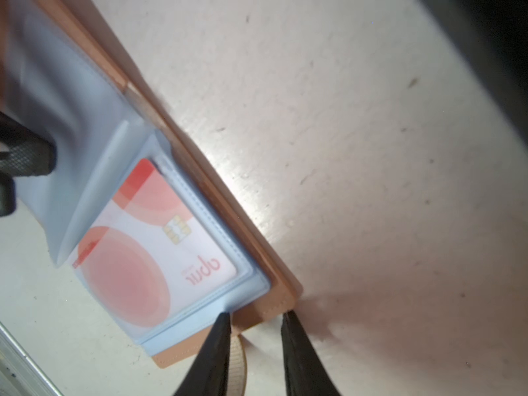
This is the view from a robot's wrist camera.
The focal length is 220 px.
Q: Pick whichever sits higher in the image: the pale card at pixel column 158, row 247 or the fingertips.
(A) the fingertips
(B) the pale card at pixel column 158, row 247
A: B
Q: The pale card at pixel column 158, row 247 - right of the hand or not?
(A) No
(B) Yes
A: A
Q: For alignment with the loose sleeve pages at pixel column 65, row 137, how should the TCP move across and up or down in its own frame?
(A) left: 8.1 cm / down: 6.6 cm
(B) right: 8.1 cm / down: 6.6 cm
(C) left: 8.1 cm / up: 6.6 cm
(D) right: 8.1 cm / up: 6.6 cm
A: C
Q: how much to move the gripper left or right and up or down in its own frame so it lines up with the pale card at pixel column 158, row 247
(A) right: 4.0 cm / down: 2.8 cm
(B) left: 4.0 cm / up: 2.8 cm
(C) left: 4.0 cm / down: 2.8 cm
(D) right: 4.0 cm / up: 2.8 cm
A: B
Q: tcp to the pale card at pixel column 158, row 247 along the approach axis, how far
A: 1.3 cm
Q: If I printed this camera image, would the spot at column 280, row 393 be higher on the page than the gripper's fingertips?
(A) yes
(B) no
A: B
